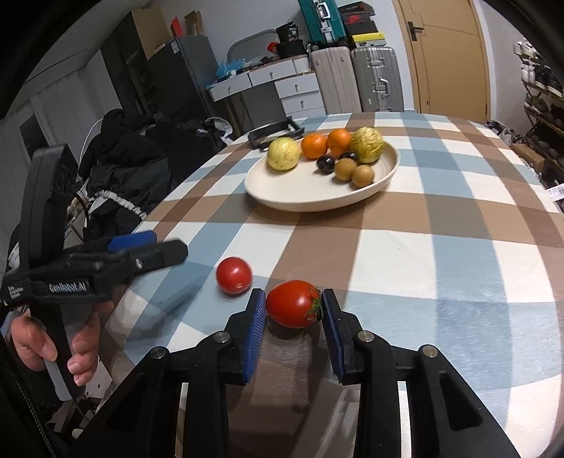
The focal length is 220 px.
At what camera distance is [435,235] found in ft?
0.517

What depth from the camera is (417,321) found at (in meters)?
0.116

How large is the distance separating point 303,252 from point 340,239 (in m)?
0.034

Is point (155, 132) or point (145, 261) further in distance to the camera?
point (155, 132)

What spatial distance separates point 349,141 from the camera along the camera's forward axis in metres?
0.264

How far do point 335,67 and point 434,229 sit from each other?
167.0 cm

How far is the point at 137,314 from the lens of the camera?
0.186 metres

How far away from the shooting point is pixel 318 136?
29.0 cm

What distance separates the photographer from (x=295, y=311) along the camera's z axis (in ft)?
0.375

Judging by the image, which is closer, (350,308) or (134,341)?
(350,308)

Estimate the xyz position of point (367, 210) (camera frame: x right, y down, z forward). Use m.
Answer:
(0.075, -0.033, 0.203)

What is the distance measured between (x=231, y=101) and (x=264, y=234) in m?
2.270

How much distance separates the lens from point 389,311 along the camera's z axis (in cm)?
12.8

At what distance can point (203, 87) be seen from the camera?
1520 millimetres

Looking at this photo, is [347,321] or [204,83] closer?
[347,321]

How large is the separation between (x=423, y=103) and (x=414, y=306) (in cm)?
233.4

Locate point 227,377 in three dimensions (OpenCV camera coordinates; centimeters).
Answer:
(-2.4, 4.9, 6.6)

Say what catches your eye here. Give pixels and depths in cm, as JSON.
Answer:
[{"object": "oval tomato", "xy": [293, 304], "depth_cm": 11.5}]
